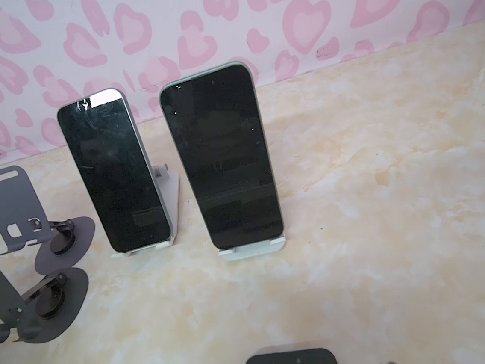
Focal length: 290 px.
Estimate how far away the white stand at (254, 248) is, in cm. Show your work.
True size ≈ 6.3 cm
Edges: (222, 257), (285, 241)
Apparent size = √((285 − 222)² + (257 − 241)²) = 65 px
Distance = focal length × true size / apparent size = 290 × 6.3 / 65 = 28.1 cm
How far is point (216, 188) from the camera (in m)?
0.249
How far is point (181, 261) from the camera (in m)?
0.310
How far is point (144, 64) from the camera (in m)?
0.483
